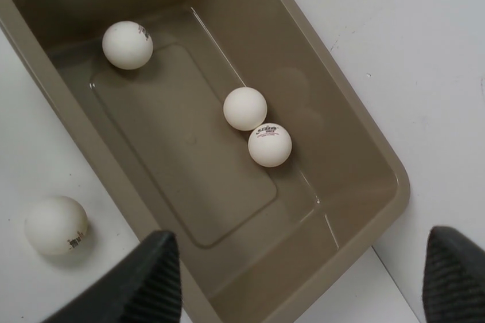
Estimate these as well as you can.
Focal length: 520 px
| true width of the white table tennis ball at (126,40) | 40 millimetres. |
